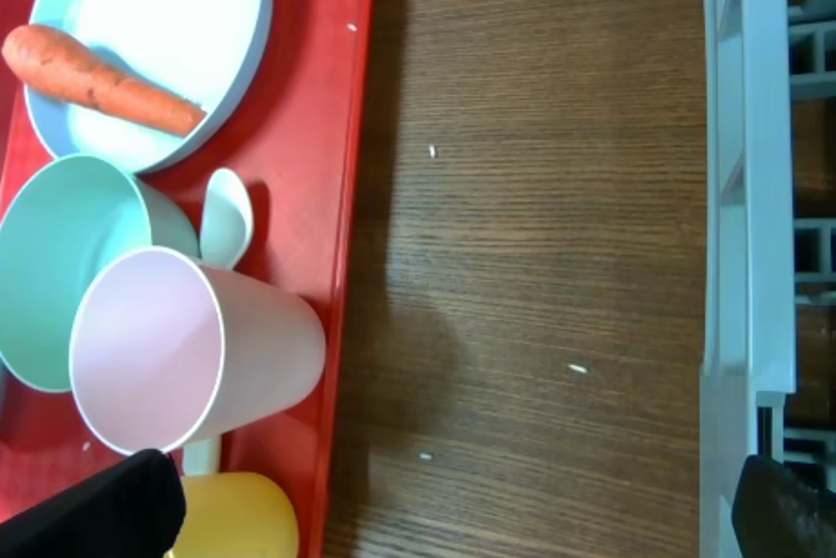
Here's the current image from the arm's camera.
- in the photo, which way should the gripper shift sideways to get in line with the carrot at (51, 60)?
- Left.
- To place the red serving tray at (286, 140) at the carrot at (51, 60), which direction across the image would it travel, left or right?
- Left.
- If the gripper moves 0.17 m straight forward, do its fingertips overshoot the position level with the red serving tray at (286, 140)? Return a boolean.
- False
